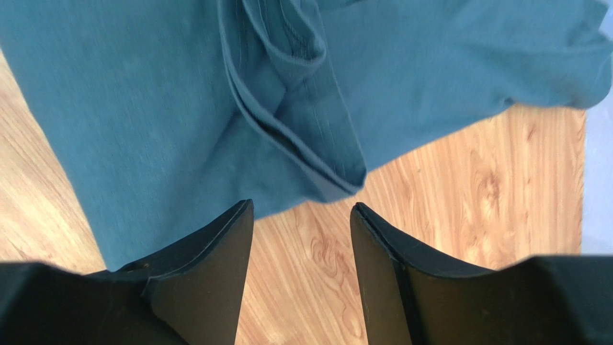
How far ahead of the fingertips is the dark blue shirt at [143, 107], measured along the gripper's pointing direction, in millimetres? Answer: 55 mm.
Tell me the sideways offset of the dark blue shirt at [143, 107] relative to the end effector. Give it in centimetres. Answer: 8.9 cm left.
